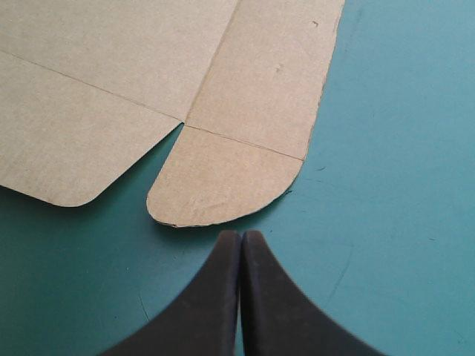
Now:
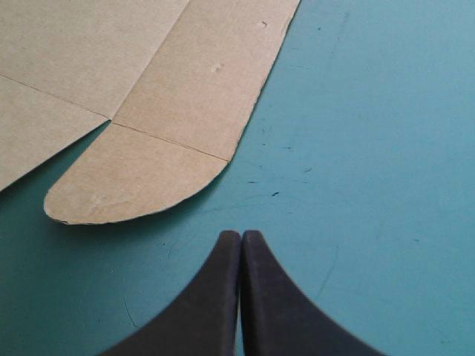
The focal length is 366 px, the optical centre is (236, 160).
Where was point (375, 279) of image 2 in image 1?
[390, 278]
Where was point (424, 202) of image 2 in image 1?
[439, 201]
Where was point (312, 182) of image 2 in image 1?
[325, 180]
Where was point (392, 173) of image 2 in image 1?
[407, 171]
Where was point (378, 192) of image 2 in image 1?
[393, 191]
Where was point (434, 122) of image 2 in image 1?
[450, 120]
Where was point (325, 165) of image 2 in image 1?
[339, 164]
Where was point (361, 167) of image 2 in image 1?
[376, 165]
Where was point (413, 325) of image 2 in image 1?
[429, 324]
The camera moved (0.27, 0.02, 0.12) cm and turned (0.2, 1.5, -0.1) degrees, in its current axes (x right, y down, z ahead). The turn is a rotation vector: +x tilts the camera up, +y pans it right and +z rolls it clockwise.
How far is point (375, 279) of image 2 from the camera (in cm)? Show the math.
In image 1: (390, 278)
Lens distortion: small
Without the rotation = (390, 278) rotated by (-0.2, -1.5, 0.1) degrees = (379, 278)
Shift in x = 379 - 375 = 4 px, too small to triangulate
Estimated depth ≈ 24.0 cm
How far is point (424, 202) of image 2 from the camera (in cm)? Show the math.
In image 1: (439, 201)
Lens distortion: small
Without the rotation = (439, 201) rotated by (-0.2, -1.5, 0.1) degrees = (427, 202)
Shift in x = 427 - 424 = 3 px, too small to triangulate
Estimated depth ≈ 26.9 cm
